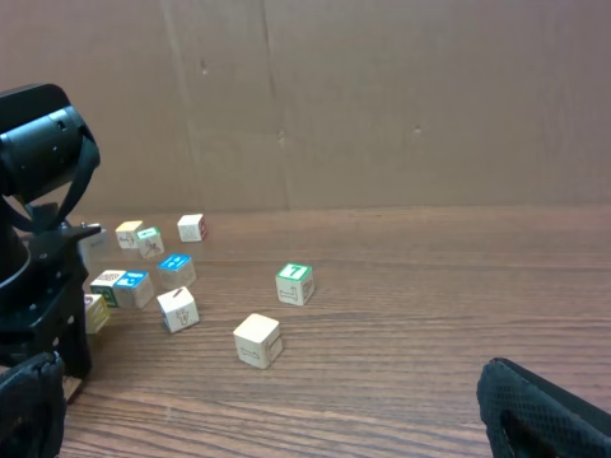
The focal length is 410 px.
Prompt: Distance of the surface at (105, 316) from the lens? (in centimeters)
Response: 42.8

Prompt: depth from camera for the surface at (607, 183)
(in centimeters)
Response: 54.9

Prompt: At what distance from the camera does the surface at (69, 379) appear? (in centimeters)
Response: 33.3

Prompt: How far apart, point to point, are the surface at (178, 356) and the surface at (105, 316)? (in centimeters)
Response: 11.4

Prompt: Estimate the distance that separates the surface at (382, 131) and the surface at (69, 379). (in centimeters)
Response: 46.7

